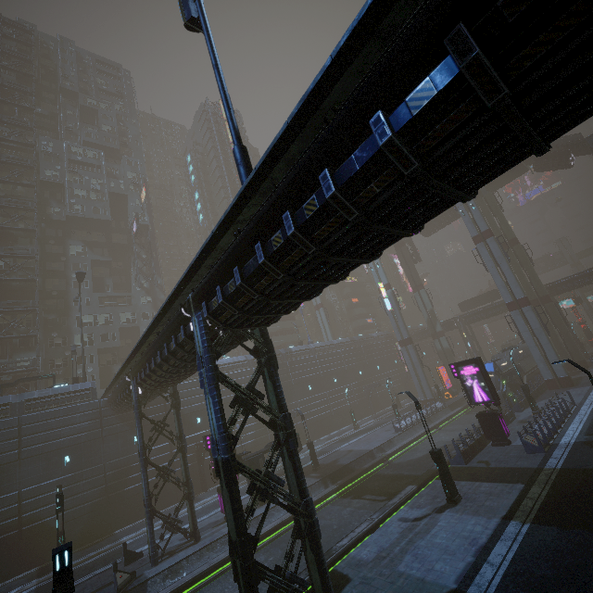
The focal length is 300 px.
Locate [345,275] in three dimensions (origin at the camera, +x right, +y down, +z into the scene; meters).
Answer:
(1.51, -0.65, 9.18)

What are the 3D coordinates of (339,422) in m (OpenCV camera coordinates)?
(6.83, 19.89, 46.97)

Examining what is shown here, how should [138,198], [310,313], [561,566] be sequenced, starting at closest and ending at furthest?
[561,566] → [138,198] → [310,313]

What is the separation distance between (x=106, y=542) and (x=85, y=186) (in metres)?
50.1

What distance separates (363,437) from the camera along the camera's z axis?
117ft

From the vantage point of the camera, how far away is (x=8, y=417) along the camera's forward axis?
26344 millimetres

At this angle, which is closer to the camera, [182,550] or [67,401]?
[182,550]

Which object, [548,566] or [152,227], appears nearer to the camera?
[548,566]

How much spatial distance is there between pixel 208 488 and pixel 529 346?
129 ft

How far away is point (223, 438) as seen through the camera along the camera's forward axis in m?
9.81

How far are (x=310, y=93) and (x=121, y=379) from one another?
25149 millimetres

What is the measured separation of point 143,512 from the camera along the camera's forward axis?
2888 cm

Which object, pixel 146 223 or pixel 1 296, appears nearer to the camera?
pixel 1 296

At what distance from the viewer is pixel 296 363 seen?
46312 mm

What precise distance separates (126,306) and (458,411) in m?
52.1

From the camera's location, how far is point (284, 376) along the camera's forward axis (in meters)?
44.2

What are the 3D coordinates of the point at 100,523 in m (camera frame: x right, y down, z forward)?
(-17.77, 20.55, 26.89)

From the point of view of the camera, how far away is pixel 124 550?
1923 cm

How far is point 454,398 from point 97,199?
65363 millimetres

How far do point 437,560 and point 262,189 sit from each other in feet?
48.3

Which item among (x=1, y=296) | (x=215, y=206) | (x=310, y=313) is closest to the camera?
(x=1, y=296)

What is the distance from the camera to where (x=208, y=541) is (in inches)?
750

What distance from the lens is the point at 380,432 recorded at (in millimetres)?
36062
